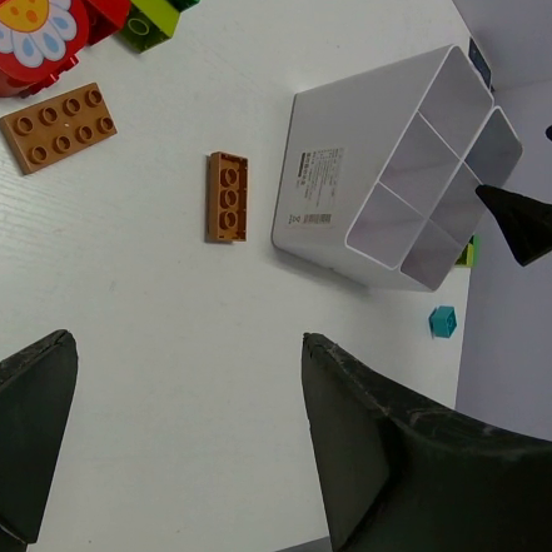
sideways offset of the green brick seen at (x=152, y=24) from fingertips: Left by 0.028 m.
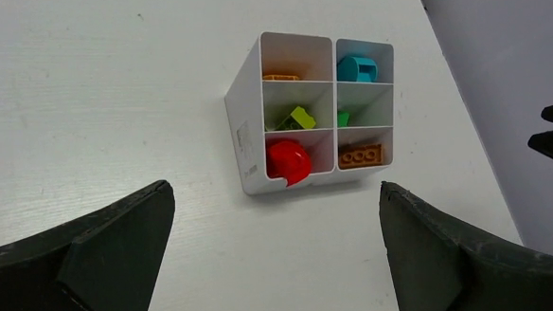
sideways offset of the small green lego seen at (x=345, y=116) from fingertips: Right by 0.081 m.
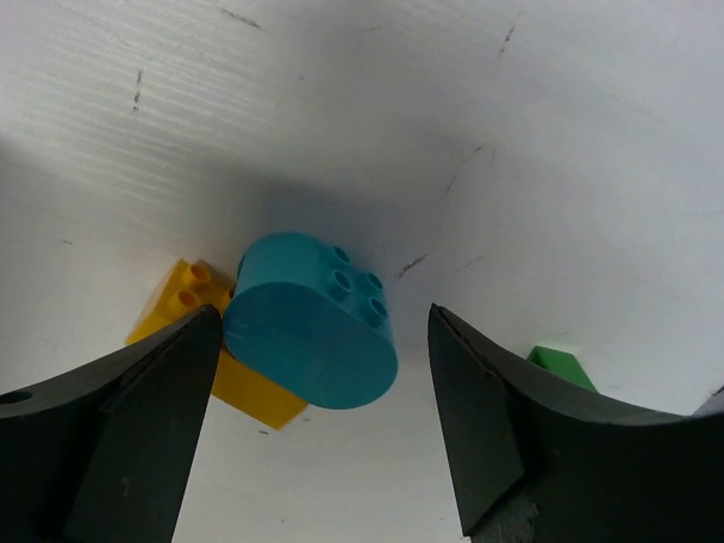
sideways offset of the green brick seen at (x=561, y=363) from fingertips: Right by 0.097 m.
